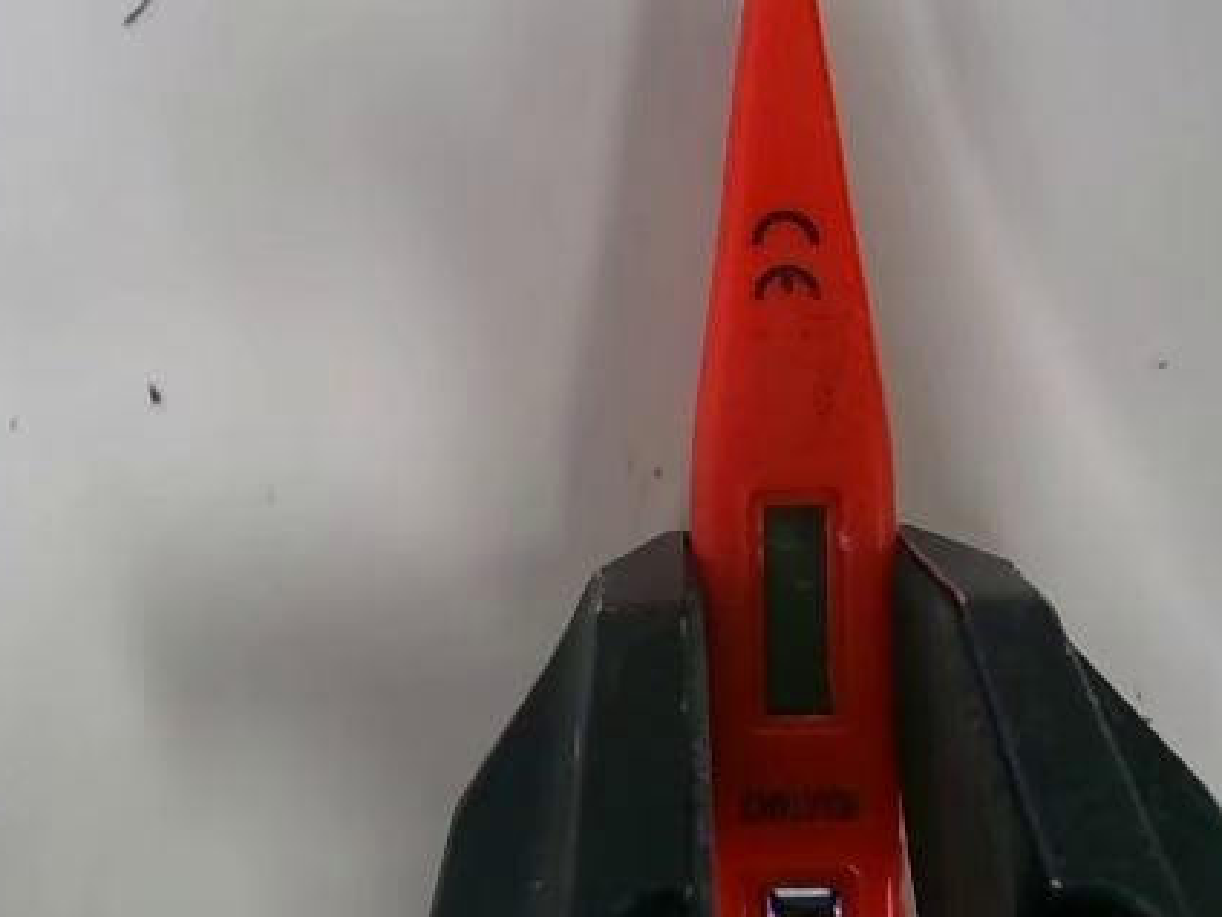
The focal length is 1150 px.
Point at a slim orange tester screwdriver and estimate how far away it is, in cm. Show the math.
Pixel: (794, 537)
Opposite edges: (691, 497), (890, 493)
Apparent size = √((890 - 691)² + (497 - 493)²) = 199 px
True size ≈ 1.6 cm
Depth = focal length × true size / apparent size = 1150 × 1.6 / 199 = 9.2 cm
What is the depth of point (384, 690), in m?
0.10
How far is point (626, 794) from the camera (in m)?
0.07
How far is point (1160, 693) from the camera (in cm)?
9.9
